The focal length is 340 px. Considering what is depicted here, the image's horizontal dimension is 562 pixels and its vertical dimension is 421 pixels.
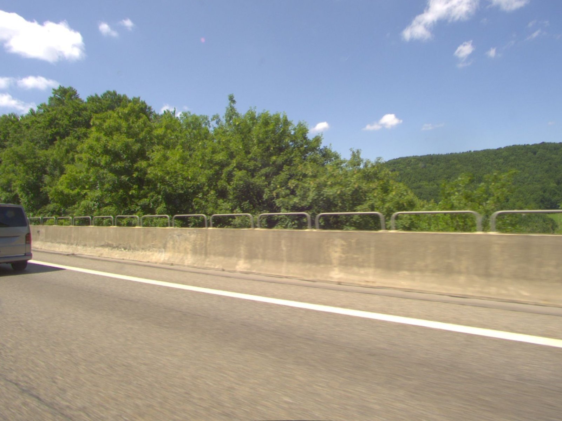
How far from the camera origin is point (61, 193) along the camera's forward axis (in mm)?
29389

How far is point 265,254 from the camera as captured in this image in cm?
916

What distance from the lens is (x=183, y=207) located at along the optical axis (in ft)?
64.0

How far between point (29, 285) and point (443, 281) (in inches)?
350

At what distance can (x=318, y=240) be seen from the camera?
8.23 metres

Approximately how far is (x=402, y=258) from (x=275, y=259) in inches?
127

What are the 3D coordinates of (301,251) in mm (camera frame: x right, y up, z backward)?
(512, -968, -8538)

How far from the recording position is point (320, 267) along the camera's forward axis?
8.15 m

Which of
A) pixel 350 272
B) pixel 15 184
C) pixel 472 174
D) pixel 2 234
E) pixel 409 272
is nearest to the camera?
pixel 409 272

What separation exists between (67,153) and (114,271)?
39.9 meters

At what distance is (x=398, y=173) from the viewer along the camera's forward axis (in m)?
23.4

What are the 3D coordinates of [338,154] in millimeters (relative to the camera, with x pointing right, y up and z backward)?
(3992, 3761, -23856)

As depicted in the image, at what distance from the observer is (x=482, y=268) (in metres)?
6.25

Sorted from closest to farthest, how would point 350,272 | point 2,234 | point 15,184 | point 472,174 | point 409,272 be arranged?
point 409,272 → point 350,272 → point 2,234 → point 472,174 → point 15,184

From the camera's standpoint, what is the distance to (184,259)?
1094 cm

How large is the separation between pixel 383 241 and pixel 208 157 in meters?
13.4

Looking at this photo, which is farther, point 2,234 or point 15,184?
point 15,184

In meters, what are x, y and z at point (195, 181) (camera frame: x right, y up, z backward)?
(-4.74, 1.52, -19.35)

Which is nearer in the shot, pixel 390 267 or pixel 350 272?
pixel 390 267

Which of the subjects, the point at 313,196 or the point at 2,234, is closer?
the point at 2,234

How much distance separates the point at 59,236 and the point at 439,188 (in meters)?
19.0

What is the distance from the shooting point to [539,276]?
5771mm

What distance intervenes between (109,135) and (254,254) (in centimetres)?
1921
